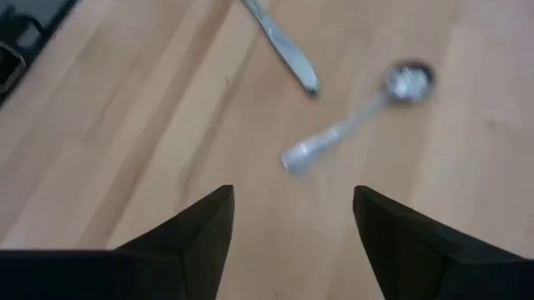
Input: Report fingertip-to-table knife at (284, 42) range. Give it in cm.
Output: about 23.4 centimetres
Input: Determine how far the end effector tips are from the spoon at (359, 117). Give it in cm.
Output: about 17.8 centimetres
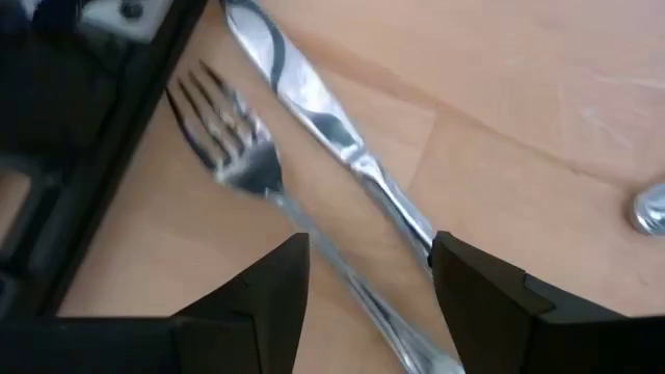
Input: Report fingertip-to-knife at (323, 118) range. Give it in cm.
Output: about 7.0 centimetres
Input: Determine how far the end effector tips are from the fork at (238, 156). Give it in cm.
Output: about 7.7 centimetres
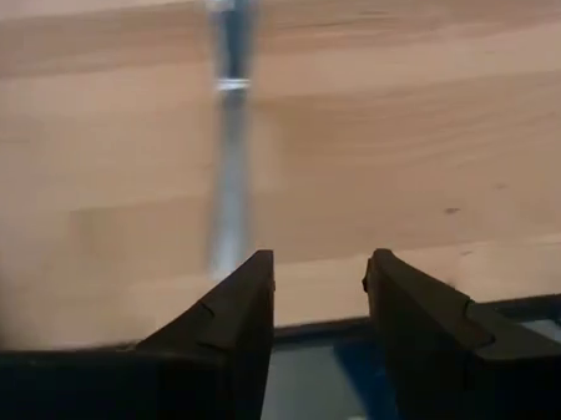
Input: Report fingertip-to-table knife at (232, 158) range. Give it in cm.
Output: about 11.3 centimetres
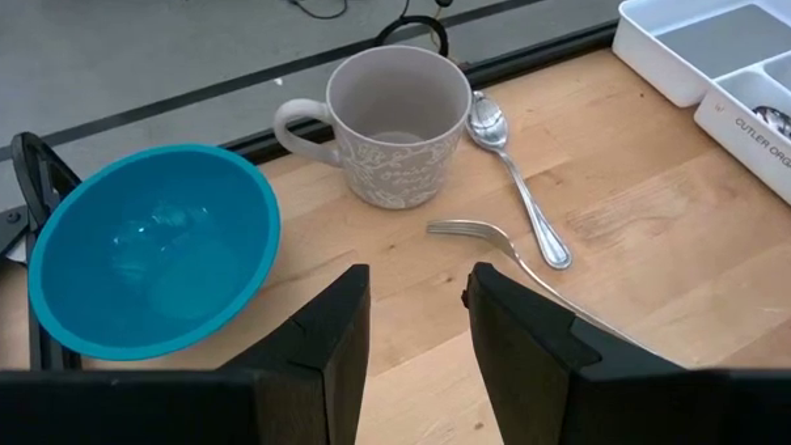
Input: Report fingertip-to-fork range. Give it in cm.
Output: about 23.9 centimetres
